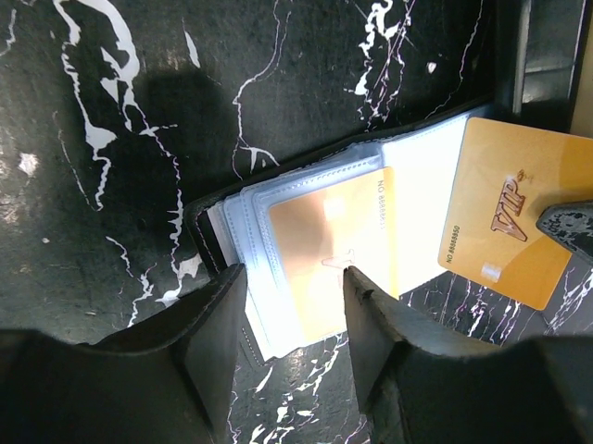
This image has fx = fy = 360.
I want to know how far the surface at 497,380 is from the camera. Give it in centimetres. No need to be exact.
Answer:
Approx. 4 cm
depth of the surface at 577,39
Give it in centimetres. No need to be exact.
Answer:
Approx. 13 cm
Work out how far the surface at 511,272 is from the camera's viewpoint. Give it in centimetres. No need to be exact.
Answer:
Approx. 17 cm
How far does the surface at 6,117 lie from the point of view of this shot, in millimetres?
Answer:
Approx. 98 mm
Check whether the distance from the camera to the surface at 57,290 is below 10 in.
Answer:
Yes
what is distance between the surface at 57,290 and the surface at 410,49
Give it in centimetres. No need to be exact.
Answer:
Approx. 16 cm
